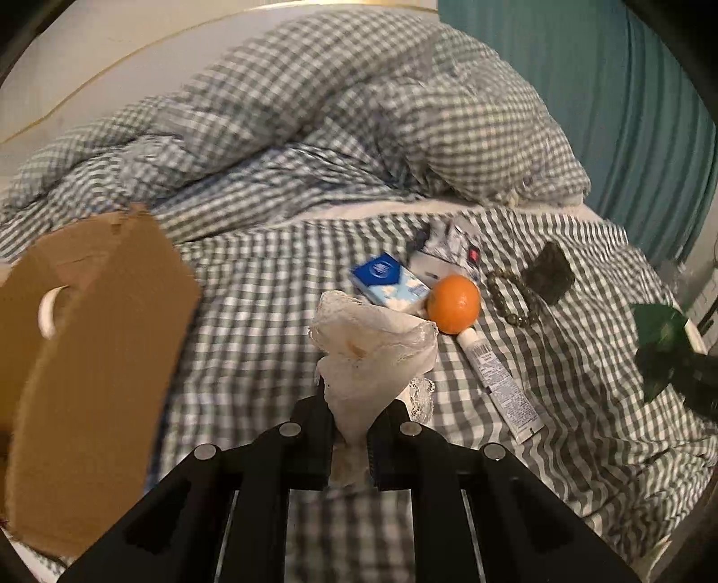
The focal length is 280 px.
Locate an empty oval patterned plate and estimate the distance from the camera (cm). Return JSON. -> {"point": null, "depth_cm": null}
At which pixel can you see the blue tissue pack, and how far away, in cm? Return JSON. -> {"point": [388, 280], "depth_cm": 28}
What distance separates the gingham-covered bed located at (251, 278) from the camera, in cm? A rough figure will do. Return JSON. -> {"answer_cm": 31}
What depth does the camera see the tube at, in cm? A rough figure will do. Return JSON. -> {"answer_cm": 20}
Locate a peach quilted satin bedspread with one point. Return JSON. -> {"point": null}
